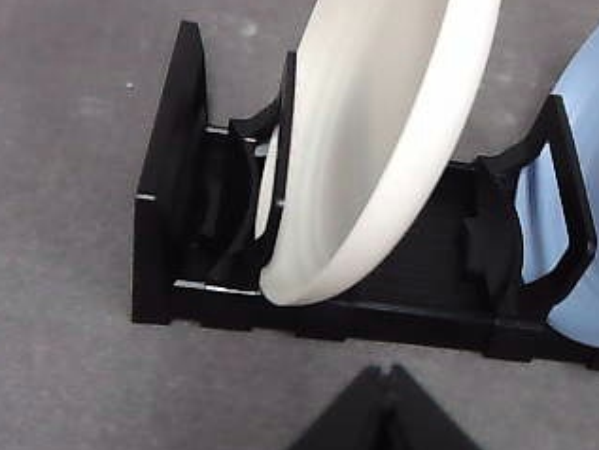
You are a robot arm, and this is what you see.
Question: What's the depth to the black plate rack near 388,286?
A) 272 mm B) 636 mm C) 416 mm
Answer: C

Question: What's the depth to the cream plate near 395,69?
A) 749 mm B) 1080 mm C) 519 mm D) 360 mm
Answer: D

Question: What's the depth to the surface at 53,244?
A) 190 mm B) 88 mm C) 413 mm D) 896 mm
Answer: C

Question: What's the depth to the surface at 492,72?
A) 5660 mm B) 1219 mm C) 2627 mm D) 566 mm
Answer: D

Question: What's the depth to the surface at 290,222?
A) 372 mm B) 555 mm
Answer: A

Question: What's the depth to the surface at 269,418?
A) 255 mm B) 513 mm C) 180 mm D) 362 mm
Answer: D

